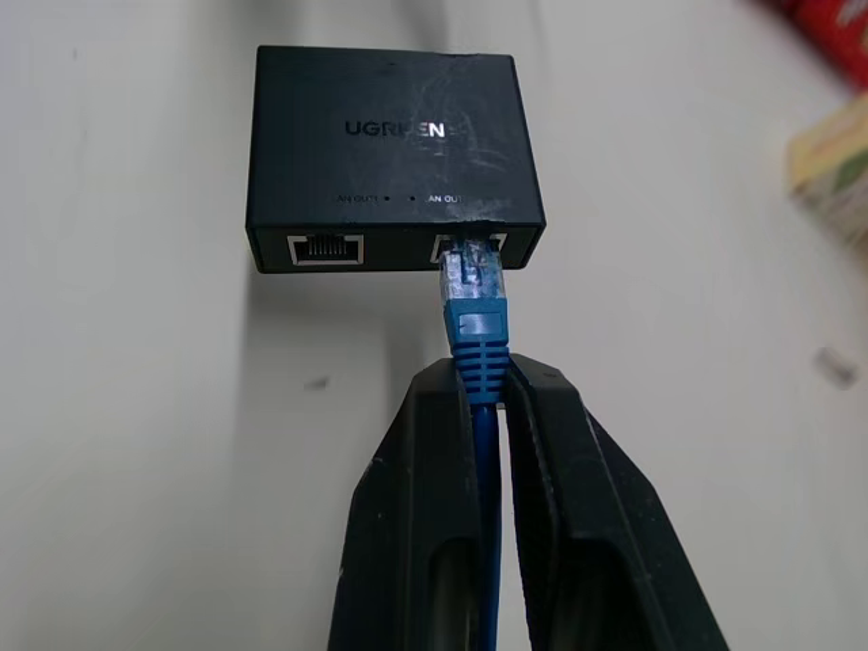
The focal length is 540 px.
How much is the width of the black box, in inches? Use a full sentence.
The black box measures 2.3 inches across.

Estimate the camera's range to the black box. (in inches) Use a full sentence.
Relative to the camera, the black box sits at a depth of 4.2 inches.

